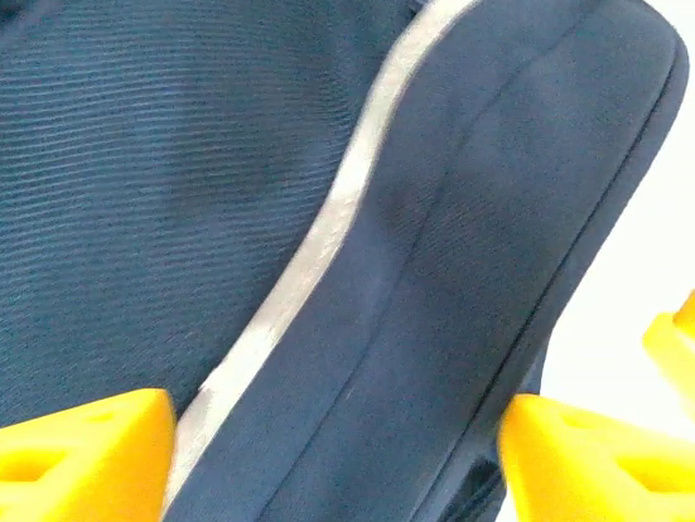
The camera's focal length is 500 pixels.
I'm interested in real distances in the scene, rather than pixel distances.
- Distance from the point at 225,494 to the point at 10,445?
- Roughly 0.039 m.
- The point at 10,445 or the point at 256,301: which one is nearer the camera?
- The point at 10,445.
- Depth of the point at 82,412 from the viewer?
- Roughly 0.079 m.
- the depth at the point at 225,494?
- Roughly 0.092 m.
- Please report the distance between the lens and the point at 119,61.
- Roughly 0.117 m.
- Let me know the depth of the point at 211,208.
- Roughly 0.109 m.
- Camera-to-point at 201,257 range?
- Roughly 0.105 m.
